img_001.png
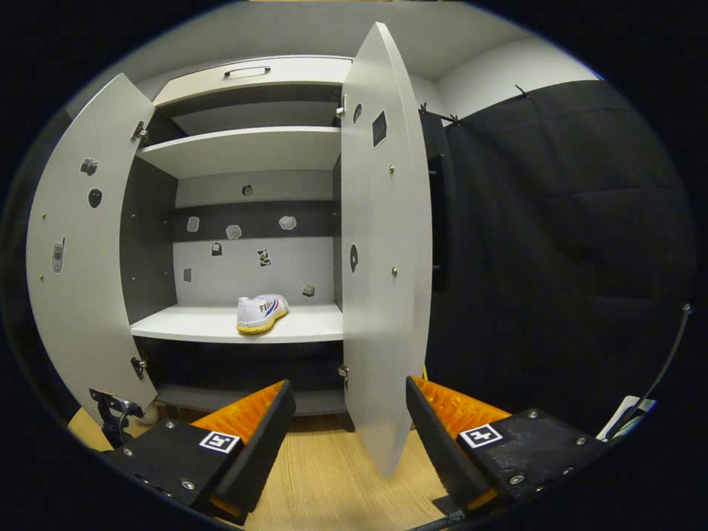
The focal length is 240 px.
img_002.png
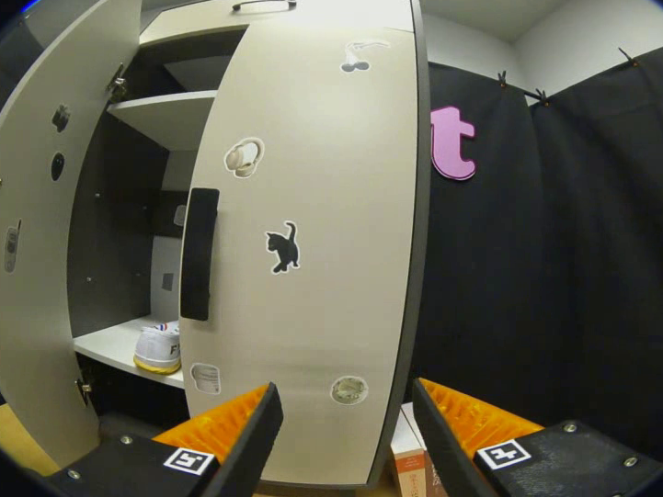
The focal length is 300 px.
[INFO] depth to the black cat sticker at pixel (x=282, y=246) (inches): 19.7
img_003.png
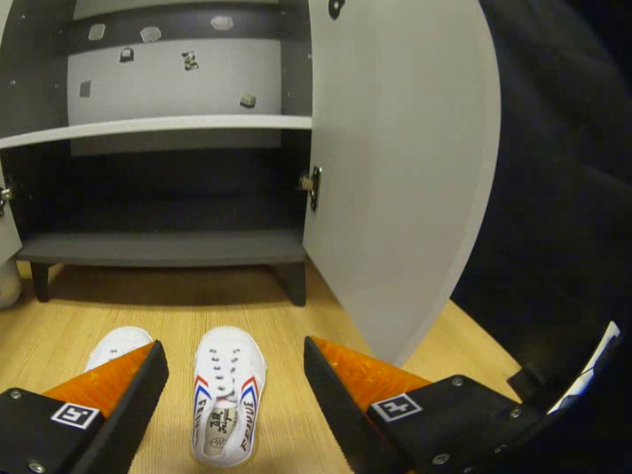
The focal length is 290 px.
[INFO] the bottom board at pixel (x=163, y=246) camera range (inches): 16.1
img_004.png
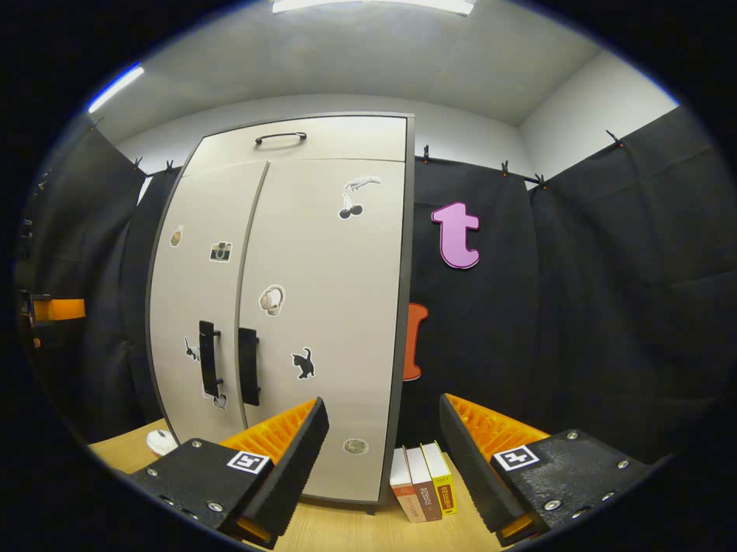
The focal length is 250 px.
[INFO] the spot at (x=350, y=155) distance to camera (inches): 18.0
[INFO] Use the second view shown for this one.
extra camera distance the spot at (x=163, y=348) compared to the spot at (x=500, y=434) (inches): 19.2
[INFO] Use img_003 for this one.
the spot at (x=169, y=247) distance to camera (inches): 16.2
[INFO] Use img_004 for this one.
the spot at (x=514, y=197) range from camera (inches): 37.6
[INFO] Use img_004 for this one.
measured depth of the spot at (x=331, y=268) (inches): 15.7
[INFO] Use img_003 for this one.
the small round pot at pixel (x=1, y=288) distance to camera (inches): 10.1
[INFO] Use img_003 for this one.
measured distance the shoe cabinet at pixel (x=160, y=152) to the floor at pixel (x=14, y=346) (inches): 21.7
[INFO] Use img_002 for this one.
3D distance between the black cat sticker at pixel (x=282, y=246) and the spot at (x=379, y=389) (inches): 13.8
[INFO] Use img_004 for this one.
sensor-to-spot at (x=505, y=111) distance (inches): 69.0
